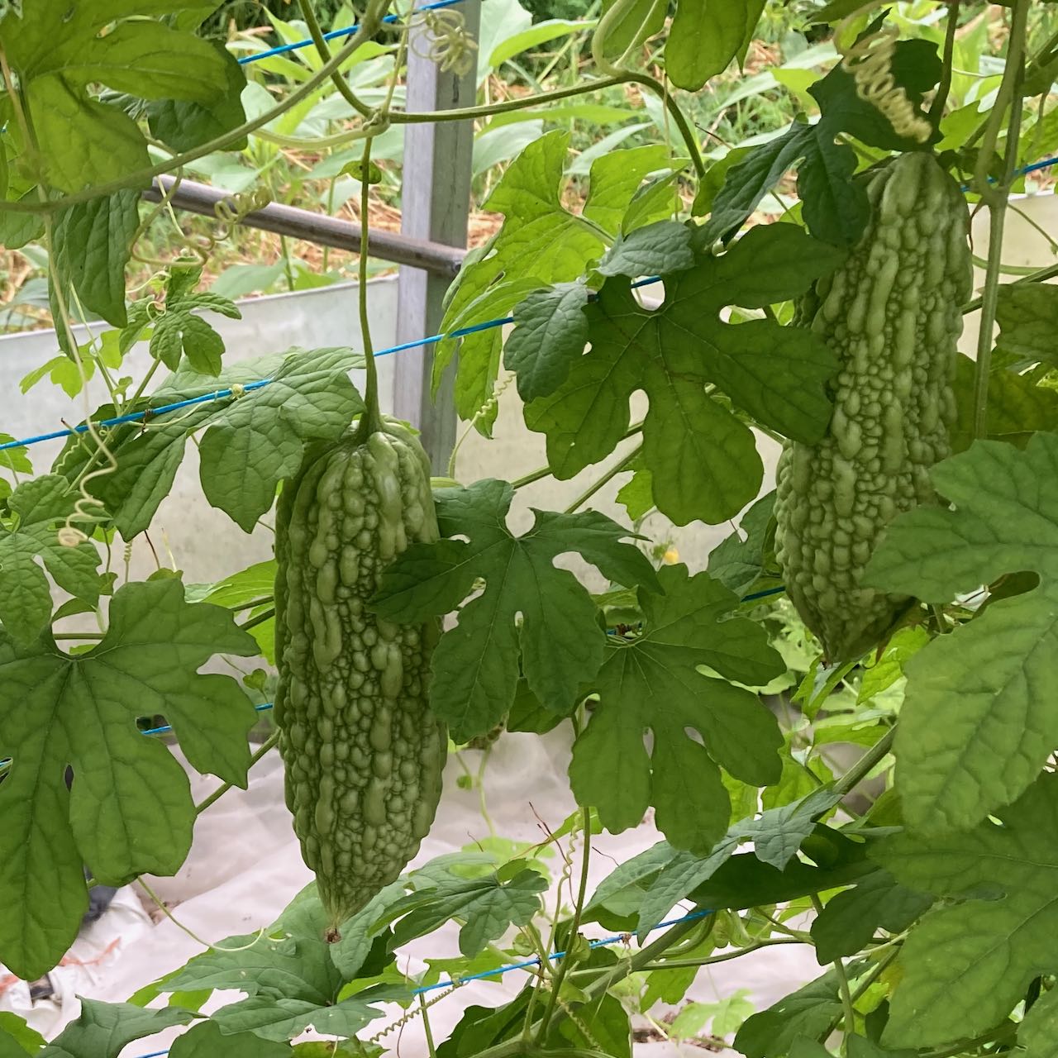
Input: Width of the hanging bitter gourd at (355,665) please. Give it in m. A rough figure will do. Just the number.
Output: 0.07
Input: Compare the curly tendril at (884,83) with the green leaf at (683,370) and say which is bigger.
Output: green leaf
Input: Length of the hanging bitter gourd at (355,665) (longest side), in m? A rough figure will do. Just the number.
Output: 0.23
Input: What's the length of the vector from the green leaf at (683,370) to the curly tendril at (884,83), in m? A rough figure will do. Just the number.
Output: 0.15
